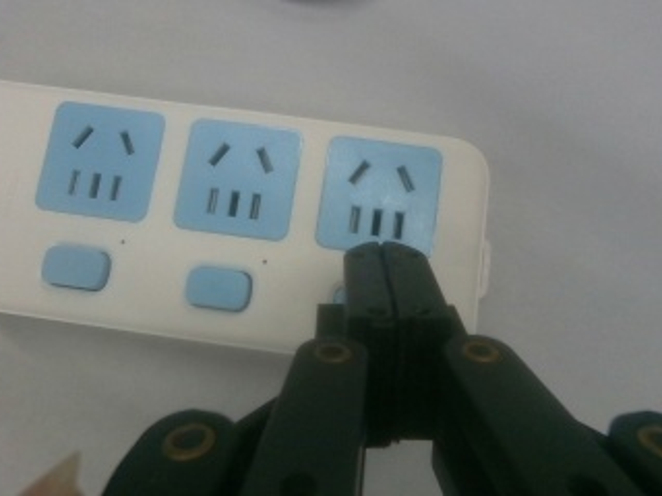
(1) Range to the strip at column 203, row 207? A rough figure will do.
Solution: Somewhere near 13 cm.
